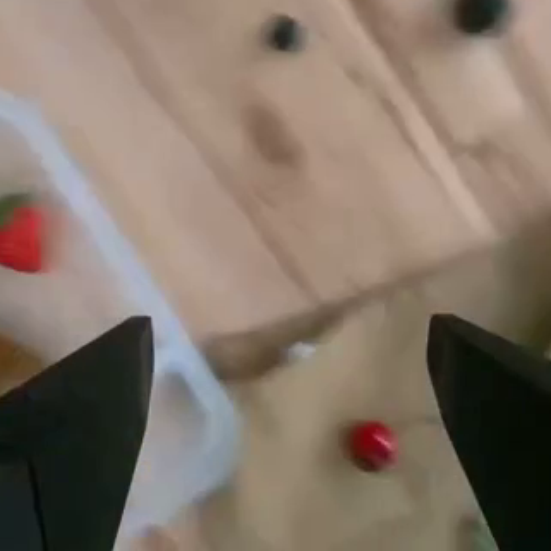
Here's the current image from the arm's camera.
<question>Find the true width of the red berry at (371,442).</question>
<answer>24 mm</answer>
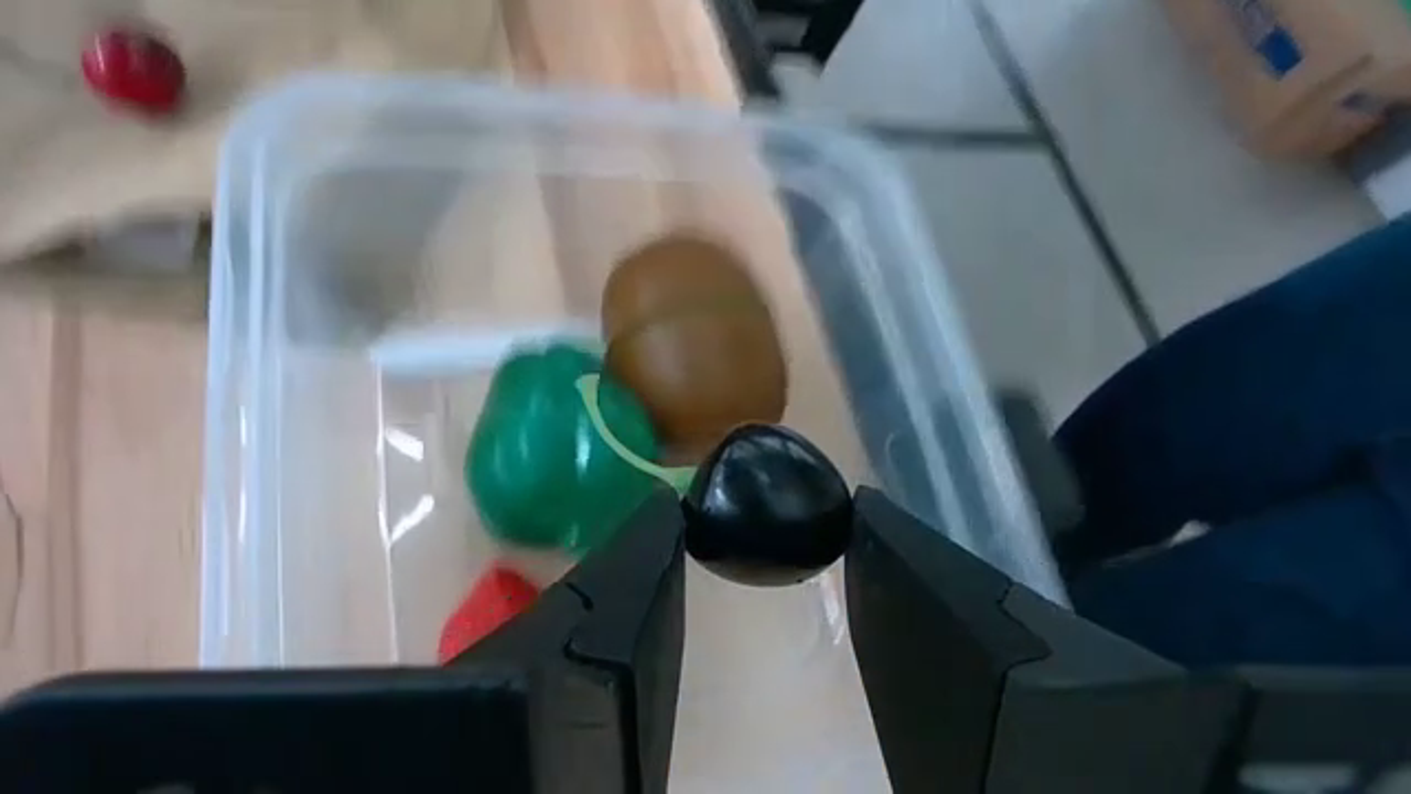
<question>Find the true width of the glossy dark berry at (768,506).</question>
<answer>24 mm</answer>
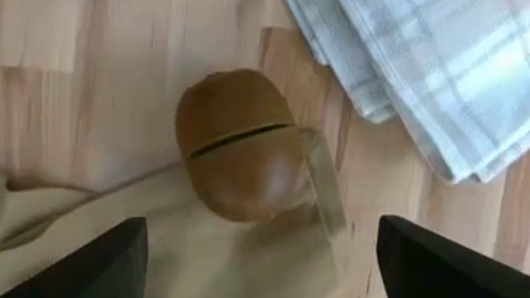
<question>Find the true width of the brown kiwi at (241,162).</question>
<answer>48 mm</answer>
